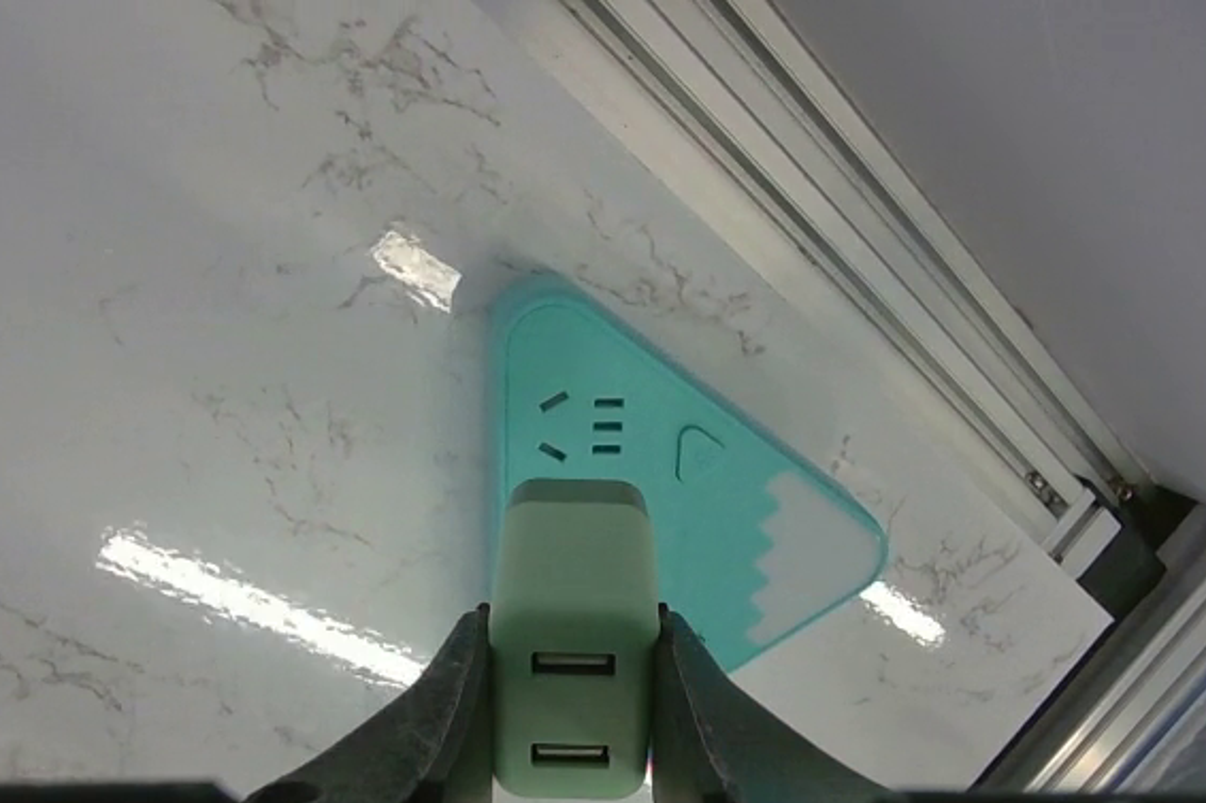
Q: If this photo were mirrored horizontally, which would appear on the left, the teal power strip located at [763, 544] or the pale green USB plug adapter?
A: the teal power strip
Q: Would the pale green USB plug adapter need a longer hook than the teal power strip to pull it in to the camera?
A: no
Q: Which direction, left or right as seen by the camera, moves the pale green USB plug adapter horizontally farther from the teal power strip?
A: left
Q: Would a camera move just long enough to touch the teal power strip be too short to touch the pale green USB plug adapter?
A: no
